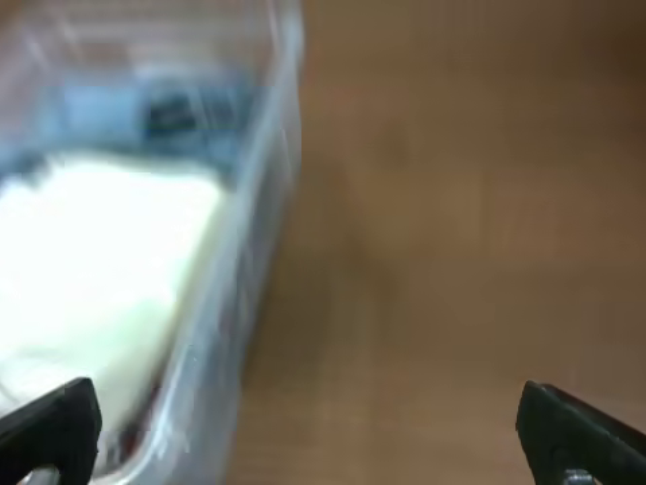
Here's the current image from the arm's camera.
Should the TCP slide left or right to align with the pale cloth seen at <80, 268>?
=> Left.
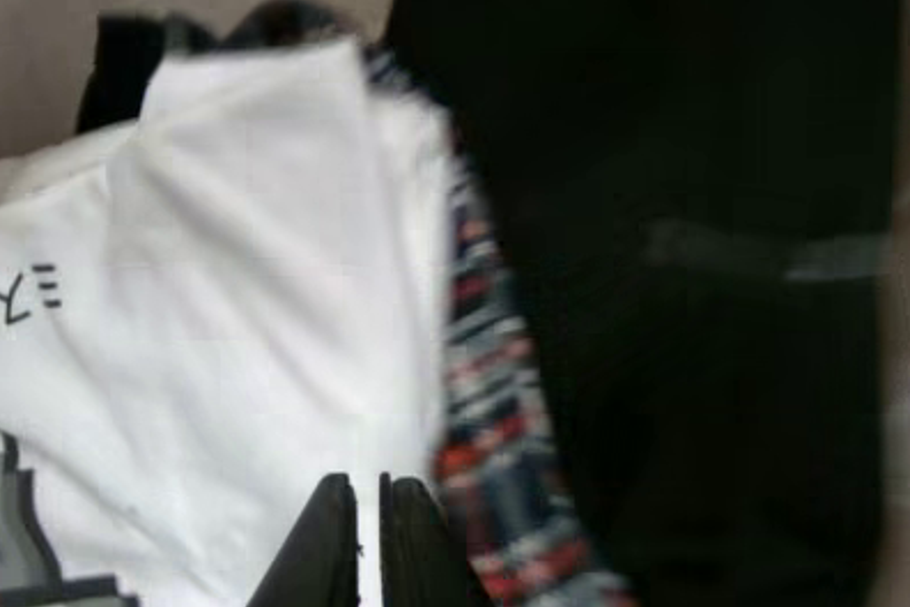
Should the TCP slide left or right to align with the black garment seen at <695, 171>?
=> Right.
